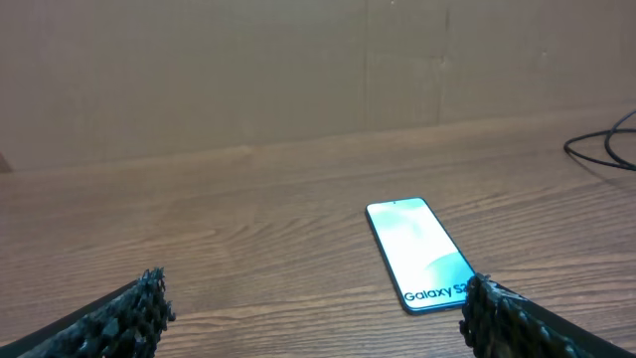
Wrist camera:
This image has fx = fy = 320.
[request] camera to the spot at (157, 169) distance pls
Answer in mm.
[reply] Roughly 549 millimetres.
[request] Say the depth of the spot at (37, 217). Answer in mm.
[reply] Roughly 449 millimetres.
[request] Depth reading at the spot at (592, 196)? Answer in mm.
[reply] Roughly 395 millimetres.
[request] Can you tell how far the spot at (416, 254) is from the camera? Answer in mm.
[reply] Roughly 326 millimetres.
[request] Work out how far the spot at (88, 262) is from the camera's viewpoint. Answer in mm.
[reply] Roughly 361 millimetres.
